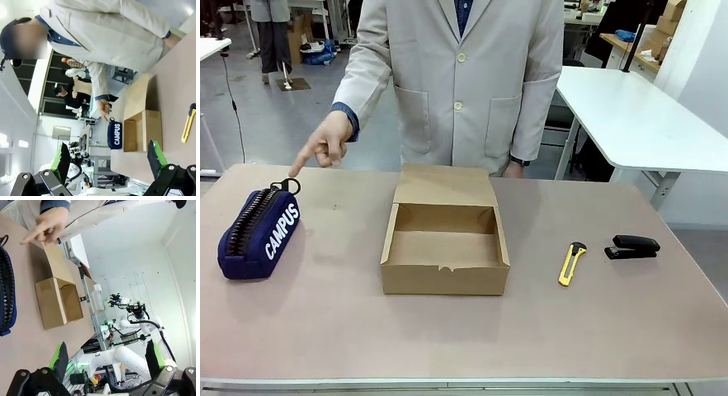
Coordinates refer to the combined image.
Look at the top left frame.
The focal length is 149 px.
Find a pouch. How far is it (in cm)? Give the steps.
Location: (115, 135)
Opposite edges: (115, 121), (115, 149)
Apparent size = 149 - 121 = 28 px
Physical size: about 20.5 cm
Distance from the camera = focal length * physical size / apparent size = 149 * 20.5 / 28 = 109.1 cm
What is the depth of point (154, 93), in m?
0.730
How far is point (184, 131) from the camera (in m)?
0.490
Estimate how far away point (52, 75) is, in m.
6.480
